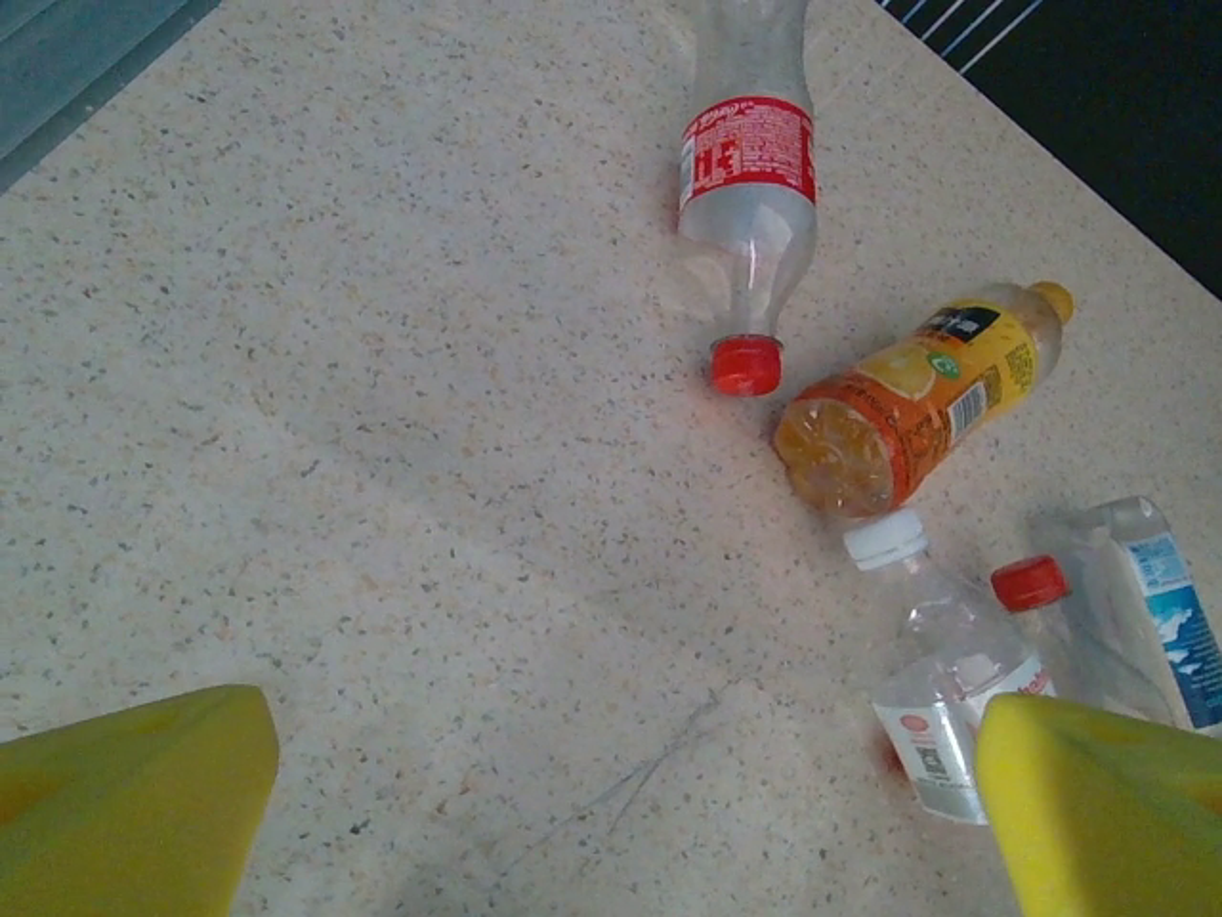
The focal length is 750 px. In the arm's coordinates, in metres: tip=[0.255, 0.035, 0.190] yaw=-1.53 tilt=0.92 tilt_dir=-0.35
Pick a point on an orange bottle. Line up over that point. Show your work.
Orange bottle: pixel (917, 392)
Spot straight below the gripper: (382, 726)
Offset right in the image ≈ 0.196 m
Offset up in the image ≈ 0.134 m
Image right, in the arm's axes = (cos(yaw), sin(yaw)) = (cos(-1.53), sin(-1.53)) = (0.041, -0.999)
Image up, in the arm's axes = (-sin(yaw), cos(yaw)) = (0.999, 0.041)
Move = offset right × image right + offset up × image up = 0.196 × (0.041, -0.999) + 0.134 × (0.999, 0.041) = (0.142, -0.190) m
Goal = tip + move = (0.255, 0.035) + (0.142, -0.190) = (0.397, -0.155) m
Distance to move = √(0.142² + (-0.190)²) = 0.237 m
Lined up before moving (within 0.02 m)? 0.237 ≥ 0.02, so no
